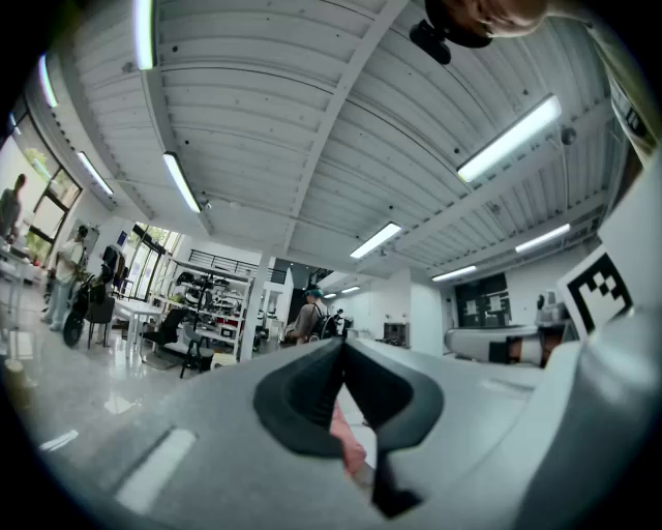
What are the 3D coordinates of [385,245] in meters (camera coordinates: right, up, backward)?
(0.989, 0.351, -2.970)

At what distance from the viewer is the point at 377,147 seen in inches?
50.20

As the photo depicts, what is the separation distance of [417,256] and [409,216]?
1459 millimetres

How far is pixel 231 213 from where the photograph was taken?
2408mm

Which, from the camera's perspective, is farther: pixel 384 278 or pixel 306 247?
pixel 384 278

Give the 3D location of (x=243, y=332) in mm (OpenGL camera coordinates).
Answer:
(-1755, -1331, -2613)

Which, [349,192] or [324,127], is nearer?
[324,127]

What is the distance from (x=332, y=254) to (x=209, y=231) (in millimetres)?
2795

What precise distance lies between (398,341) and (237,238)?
14.738 ft

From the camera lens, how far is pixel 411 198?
5.987 feet

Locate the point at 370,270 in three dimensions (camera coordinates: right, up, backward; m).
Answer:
(0.991, -0.192, -4.235)

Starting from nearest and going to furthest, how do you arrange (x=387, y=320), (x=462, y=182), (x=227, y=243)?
(x=462, y=182)
(x=227, y=243)
(x=387, y=320)

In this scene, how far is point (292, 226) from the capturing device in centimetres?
241.9

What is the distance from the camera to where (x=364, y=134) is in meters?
1.16

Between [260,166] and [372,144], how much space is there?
1258 millimetres

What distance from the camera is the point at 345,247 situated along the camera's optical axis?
3282mm

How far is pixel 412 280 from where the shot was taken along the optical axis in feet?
12.15

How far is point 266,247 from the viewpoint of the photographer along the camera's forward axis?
334.9 centimetres

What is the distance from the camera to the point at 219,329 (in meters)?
2.26

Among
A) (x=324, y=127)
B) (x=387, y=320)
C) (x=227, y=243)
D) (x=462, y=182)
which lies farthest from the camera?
(x=387, y=320)

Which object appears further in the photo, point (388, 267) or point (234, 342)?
point (388, 267)

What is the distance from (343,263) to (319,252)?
0.77m

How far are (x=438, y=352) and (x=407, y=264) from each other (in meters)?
2.55
